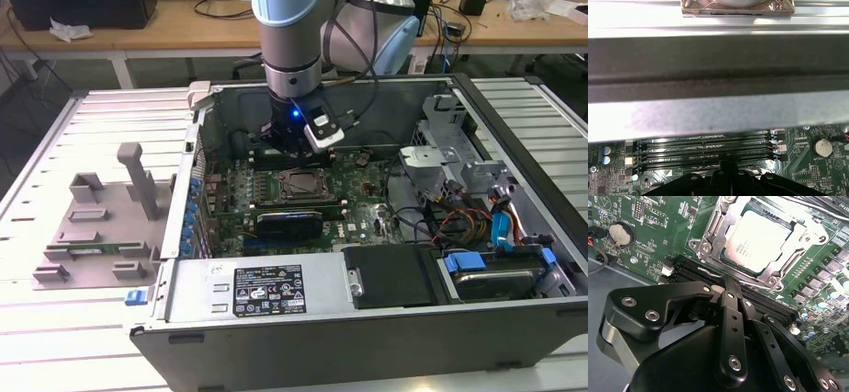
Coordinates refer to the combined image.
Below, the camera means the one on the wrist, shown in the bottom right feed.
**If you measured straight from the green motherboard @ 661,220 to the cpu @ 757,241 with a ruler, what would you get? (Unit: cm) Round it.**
~9 centimetres

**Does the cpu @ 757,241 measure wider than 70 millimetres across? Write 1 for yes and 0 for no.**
0

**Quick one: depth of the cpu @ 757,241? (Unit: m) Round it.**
~0.13 metres

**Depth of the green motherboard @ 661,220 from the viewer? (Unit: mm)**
~144 millimetres

